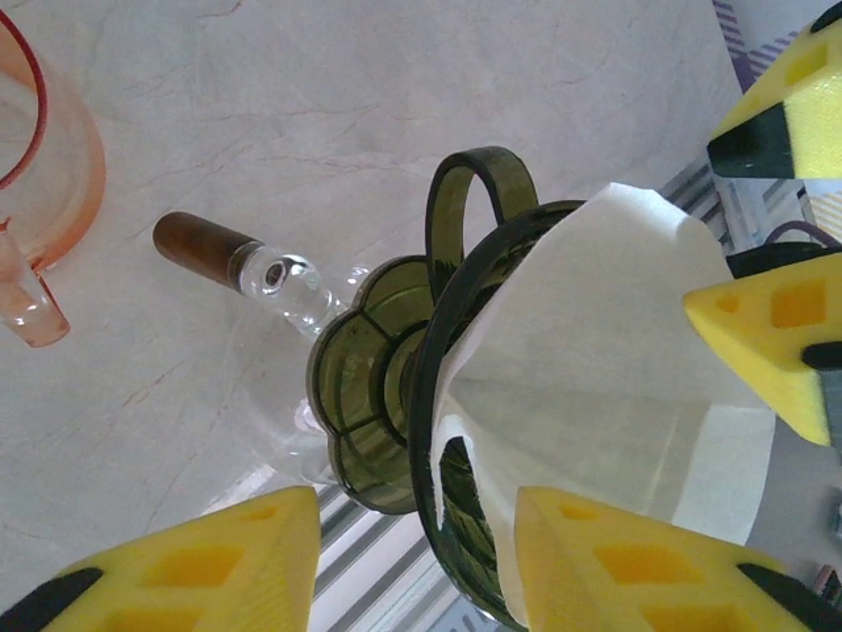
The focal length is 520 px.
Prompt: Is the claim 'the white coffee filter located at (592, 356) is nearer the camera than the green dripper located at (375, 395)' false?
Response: no

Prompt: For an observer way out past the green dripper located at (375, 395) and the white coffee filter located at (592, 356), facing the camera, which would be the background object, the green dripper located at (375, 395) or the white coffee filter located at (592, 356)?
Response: the white coffee filter

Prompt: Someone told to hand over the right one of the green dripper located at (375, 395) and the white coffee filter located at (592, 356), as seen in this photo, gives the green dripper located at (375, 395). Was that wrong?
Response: yes

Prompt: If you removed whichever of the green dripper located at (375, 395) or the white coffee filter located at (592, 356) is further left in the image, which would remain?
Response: the white coffee filter

